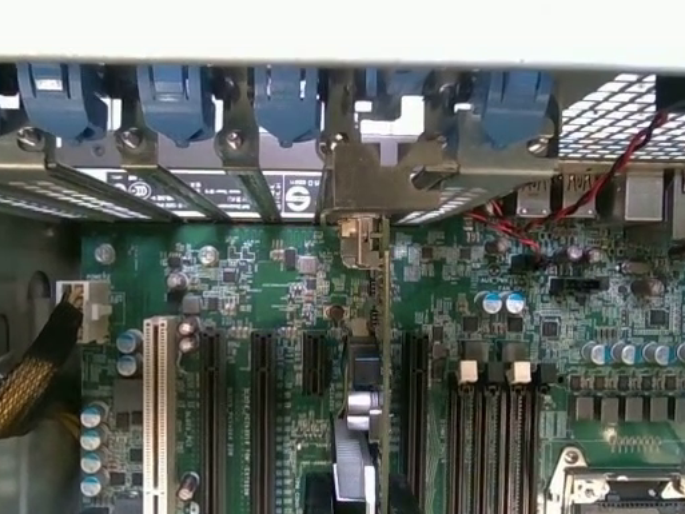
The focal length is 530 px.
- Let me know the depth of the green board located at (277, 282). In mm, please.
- 214 mm
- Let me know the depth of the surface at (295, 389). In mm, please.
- 212 mm
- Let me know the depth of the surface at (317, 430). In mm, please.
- 212 mm
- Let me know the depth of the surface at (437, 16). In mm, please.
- 65 mm
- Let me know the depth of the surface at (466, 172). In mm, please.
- 108 mm
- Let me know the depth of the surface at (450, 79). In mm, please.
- 104 mm
